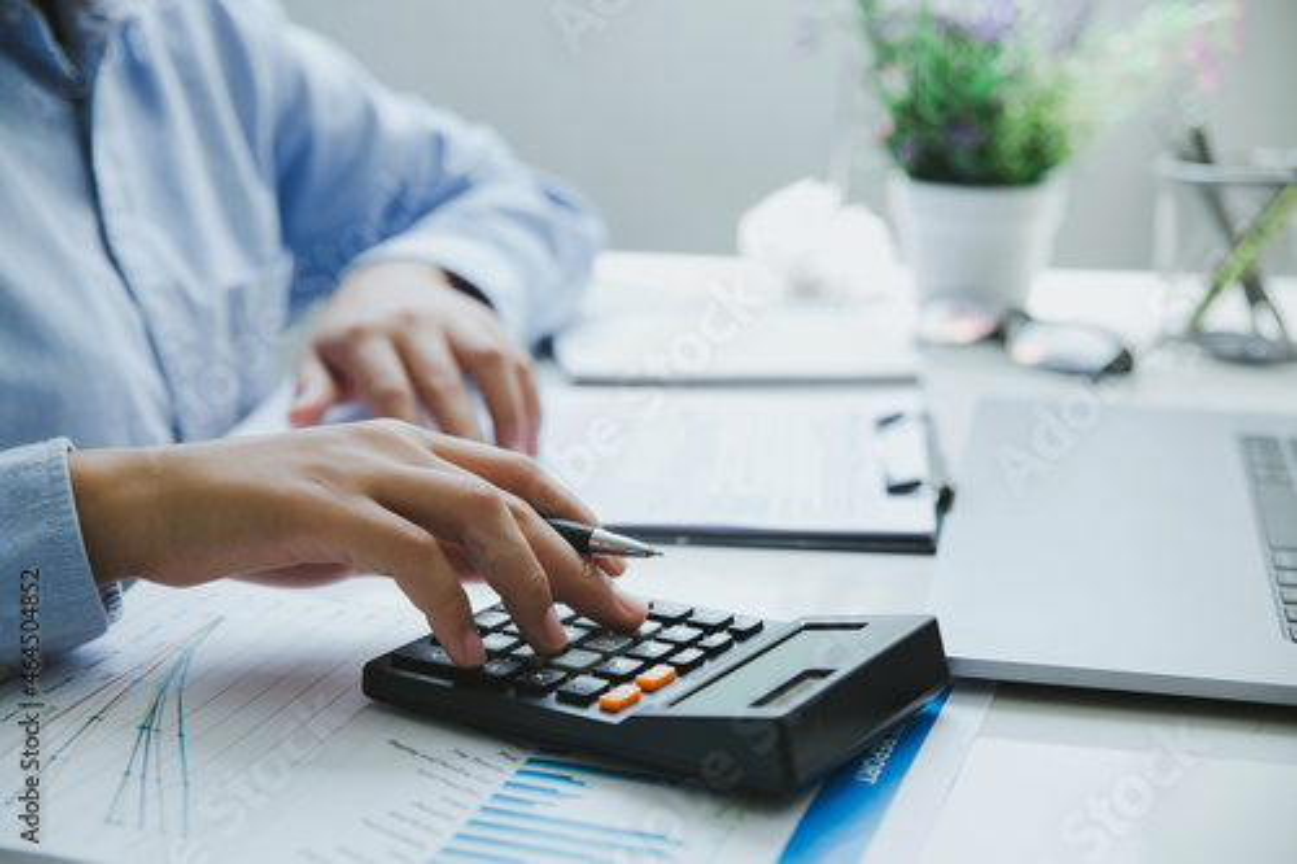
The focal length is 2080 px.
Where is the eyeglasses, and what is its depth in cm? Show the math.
Position in the image: (1023, 336)
Edge pixels: (919, 310), (1132, 361)
Size in pixels = sqrt((1132 - 919)^2 + (361 - 310)^2) = 219 px
Real size: about 12.4 cm
Distance from the camera = focal length * real size / size in pixels = 2080 * 12.4 / 219 = 117.8 cm
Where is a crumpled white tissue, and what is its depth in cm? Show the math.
Position in the image: (821, 245)
Edge pixels: (745, 214), (906, 281)
Size in pixels = sqrt((906 - 745)^2 + (281 - 214)^2) = 174 px
Real size: about 11.0 cm
Distance from the camera = focal length * real size / size in pixels = 2080 * 11.0 / 174 = 131.5 cm
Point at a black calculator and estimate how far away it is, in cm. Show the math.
Position in the image: (686, 691)
Edge pixels: (364, 686), (940, 691)
Size in pixels = sqrt((940 - 364)^2 + (691 - 686)^2) = 576 px
Real size: about 21.1 cm
Distance from the camera = focal length * real size / size in pixels = 2080 * 21.1 / 576 = 76.2 cm
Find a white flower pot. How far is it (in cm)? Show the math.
Position in the image: (976, 234)
Edge pixels: (893, 224), (1054, 237)
Size in pixels = sqrt((1054 - 893)^2 + (237 - 224)^2) = 162 px
Real size: about 9.6 cm
Distance from the camera = focal length * real size / size in pixels = 2080 * 9.6 / 162 = 123.3 cm
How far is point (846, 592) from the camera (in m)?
0.871
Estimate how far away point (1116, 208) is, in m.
1.700
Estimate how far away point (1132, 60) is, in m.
1.227
